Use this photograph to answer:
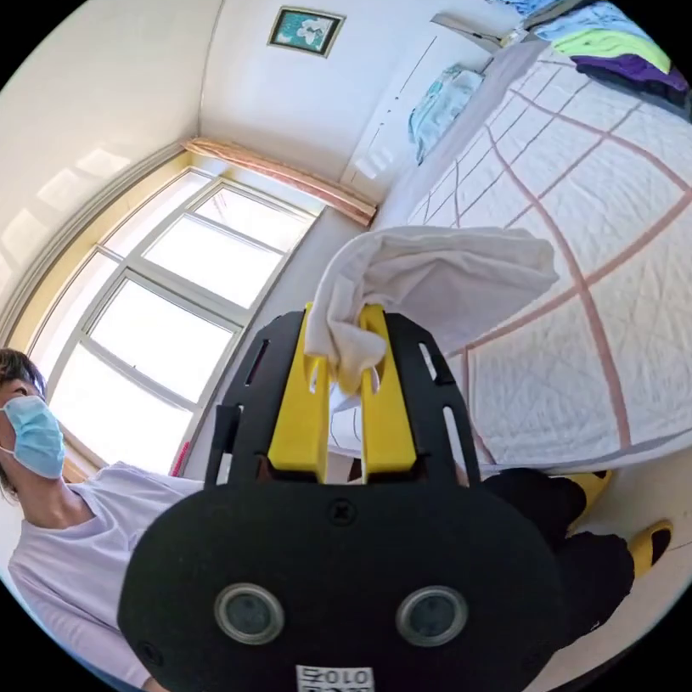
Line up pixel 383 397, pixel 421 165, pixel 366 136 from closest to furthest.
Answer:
pixel 383 397 < pixel 421 165 < pixel 366 136

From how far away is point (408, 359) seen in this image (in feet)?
0.29

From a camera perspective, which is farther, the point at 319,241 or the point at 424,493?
the point at 319,241

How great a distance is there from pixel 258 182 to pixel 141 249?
4.167 feet

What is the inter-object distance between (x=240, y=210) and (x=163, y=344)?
1.42m

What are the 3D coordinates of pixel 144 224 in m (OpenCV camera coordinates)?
(-1.769, -1.038, 1.466)

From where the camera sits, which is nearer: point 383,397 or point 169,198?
point 383,397

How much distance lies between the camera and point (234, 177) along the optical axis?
190.3 centimetres

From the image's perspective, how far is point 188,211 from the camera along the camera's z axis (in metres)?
1.64

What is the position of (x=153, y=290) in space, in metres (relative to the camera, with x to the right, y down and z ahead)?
(-1.430, -0.393, 1.394)

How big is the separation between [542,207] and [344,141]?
209.8 cm

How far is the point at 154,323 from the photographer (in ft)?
4.54

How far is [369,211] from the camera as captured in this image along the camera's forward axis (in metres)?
1.94

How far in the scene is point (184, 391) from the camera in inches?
53.27

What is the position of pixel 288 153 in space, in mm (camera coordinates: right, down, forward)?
(-556, -1825, 1781)

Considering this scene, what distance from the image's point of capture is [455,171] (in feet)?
2.13

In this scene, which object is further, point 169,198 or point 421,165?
point 169,198

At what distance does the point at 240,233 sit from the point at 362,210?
1.10 metres

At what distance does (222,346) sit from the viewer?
1.54 metres

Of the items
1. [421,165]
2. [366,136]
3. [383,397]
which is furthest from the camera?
[366,136]

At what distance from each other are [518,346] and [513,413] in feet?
0.27

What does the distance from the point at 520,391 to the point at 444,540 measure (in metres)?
0.26

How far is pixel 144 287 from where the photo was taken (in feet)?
4.48
